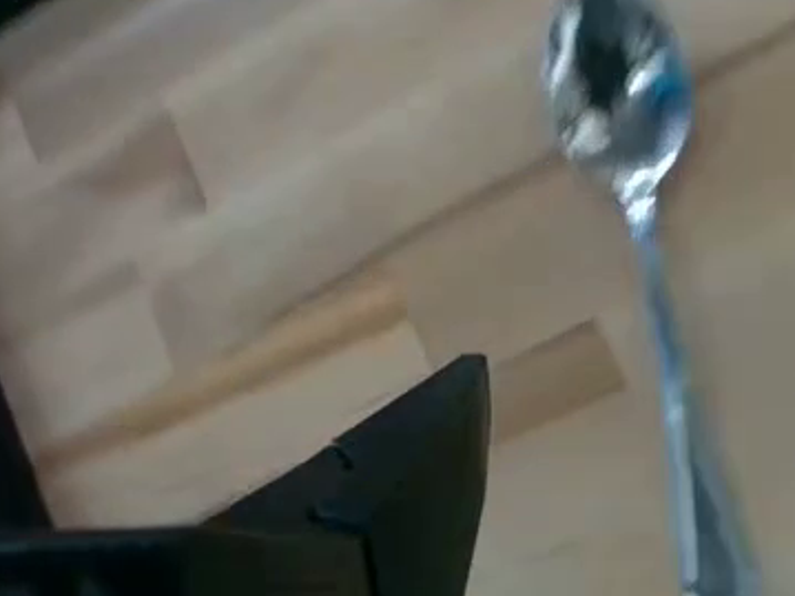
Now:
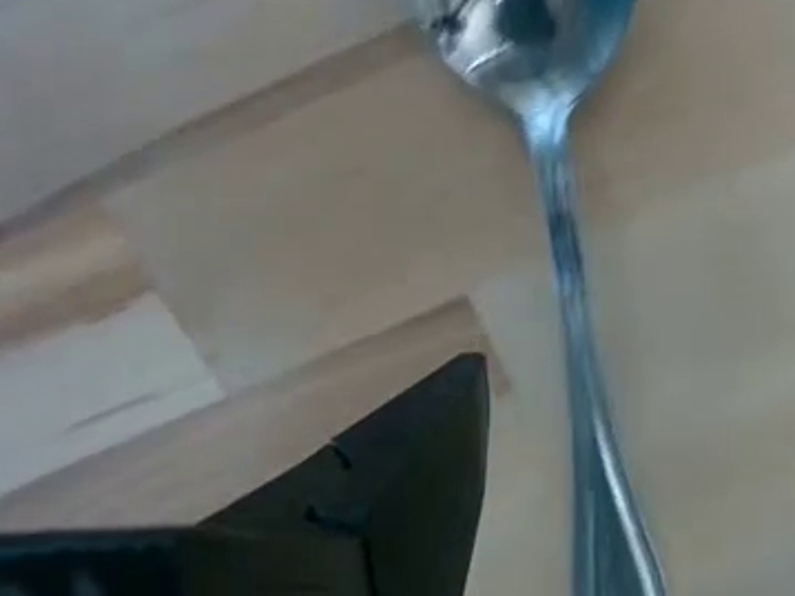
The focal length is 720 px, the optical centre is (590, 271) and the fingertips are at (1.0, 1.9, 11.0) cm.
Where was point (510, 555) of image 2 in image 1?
[628, 531]
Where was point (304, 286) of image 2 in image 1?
[492, 314]
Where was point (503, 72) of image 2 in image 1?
[606, 163]
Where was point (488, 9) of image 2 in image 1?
[594, 120]
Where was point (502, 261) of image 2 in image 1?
[615, 294]
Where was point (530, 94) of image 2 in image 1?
[623, 173]
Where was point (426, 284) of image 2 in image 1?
[566, 311]
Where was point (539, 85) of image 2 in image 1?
[629, 166]
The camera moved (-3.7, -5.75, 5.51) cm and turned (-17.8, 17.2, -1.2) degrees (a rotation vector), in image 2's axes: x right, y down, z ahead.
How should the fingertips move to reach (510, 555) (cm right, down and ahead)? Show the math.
Match in image 1: (628, 531)
Lens distortion: small
With the camera's turn undone = (628, 531) rotated by (17.8, -17.2, 1.2) degrees = (408, 298)
Disparity in y = 298 - 555 = -257 px
Pixels from centre = 298 - 271 = 27 px
Depth = (focal length · move down - pixels from centre · move ahead) / disparity = (720 · (-5.75) - 27 · 5.51) / (-257) = (-4140 - 148.77) / (-257) = -4288.77 / (-257) = 16.7 cm
Right of the camera = (x - centre x) · depth / focal length = (510 - 590) · 16.7 / 720 = -1.9 cm
Down from the camera = (y - centre y) · depth / focal length = (555 - 271) · 16.7 / 720 = 6.6 cm
From the fingertips = (right, down, depth) - fingertips = (-1.9, 6.6, 16.7) - (1.0, 1.9, 11.0) = (-2.9, 4.7, 5.7) cm
Between the fingers? no
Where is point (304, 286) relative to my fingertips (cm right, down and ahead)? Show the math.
Match in image 1: (492, 314)
Lens distortion: small
With the camera's turn undone = (492, 314) rotated by (17.8, -17.2, 1.2) degrees = (247, 73)
Disparity in y = 73 - 286 = -213 px
Pixels from centre = 73 - 271 = -198 px
Depth = (focal length · move down - pixels from centre · move ahead) / disparity = (720 · (-5.75) - (-198) · 5.51) / (-213) = (-4140 - (-1090.98)) / (-213) = -3049.02 / (-213) = 14.3 cm
Right of the camera = (x - centre x) · depth / focal length = (304 - 590) · 14.3 / 720 = -5.7 cm
Down from the camera = (y - centre y) · depth / focal length = (286 - 271) · 14.3 / 720 = 0.3 cm
From the fingertips = (right, down, depth) - fingertips = (-5.7, 0.3, 14.3) - (1.0, 1.9, 11.0) = (-6.7, -1.6, 3.3) cm
Between the fingers? no
